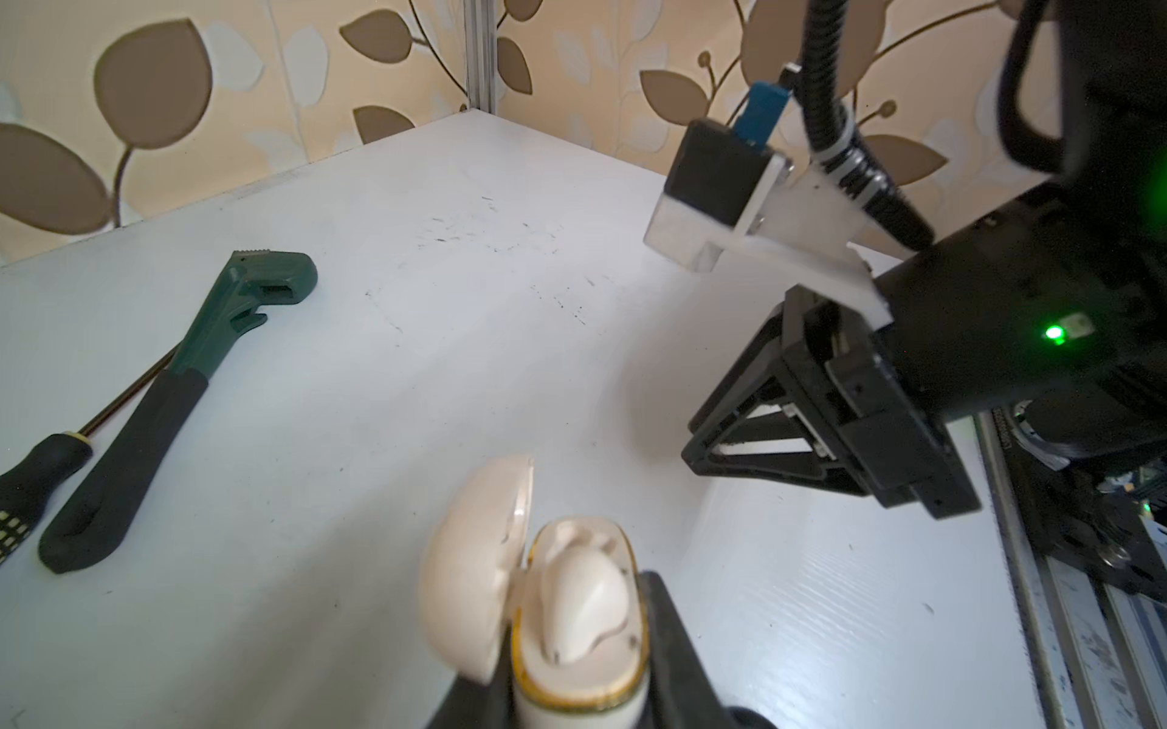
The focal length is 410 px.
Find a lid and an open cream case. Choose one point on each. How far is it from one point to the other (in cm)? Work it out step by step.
Lid: pixel (471, 568), depth ≈ 7.0 cm
Open cream case: pixel (587, 701), depth ≈ 5.8 cm
Gap across the image ≈ 2.3 cm
Depth gap = 7.0 − 5.8 = 1.2 cm
Straight-line distance = √(gap across the image² + depth gap²) = √(2.3² + 1.2²) = 2.6 cm
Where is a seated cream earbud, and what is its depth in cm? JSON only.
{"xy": [583, 600], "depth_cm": 6.4}
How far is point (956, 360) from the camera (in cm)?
12.9
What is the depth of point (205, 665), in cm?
17.0
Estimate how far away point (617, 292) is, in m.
0.381
